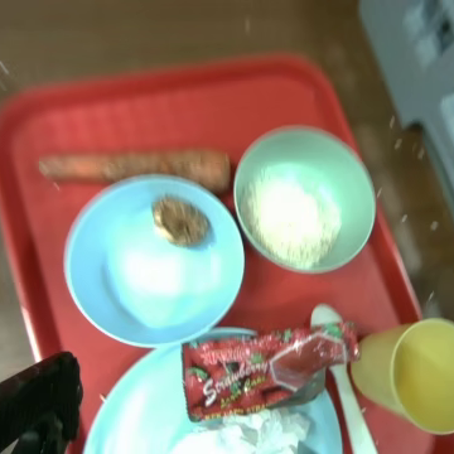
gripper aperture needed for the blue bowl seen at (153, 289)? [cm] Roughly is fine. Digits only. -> 12
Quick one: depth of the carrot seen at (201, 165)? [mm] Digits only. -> 320
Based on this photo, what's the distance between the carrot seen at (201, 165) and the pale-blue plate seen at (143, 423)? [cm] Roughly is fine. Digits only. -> 20
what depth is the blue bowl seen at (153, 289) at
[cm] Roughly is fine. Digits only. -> 32
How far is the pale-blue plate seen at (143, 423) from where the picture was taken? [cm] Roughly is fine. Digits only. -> 30
